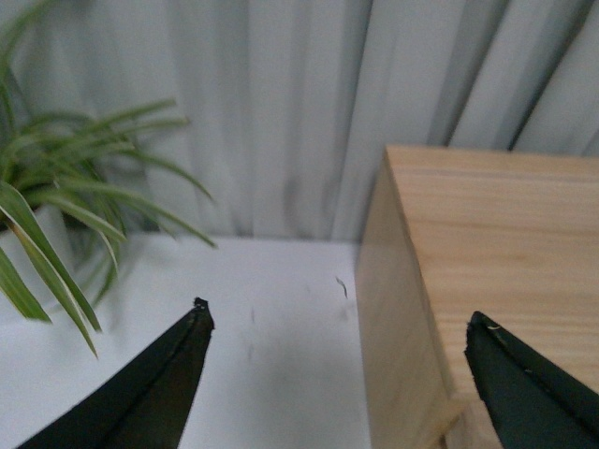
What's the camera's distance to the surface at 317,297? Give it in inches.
About 19.7 in
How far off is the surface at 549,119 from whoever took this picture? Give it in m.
About 0.395 m
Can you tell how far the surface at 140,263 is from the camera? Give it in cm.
About 52.3 cm
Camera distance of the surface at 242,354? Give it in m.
About 0.430 m
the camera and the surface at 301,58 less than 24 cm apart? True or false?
False
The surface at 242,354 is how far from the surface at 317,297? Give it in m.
About 0.125 m
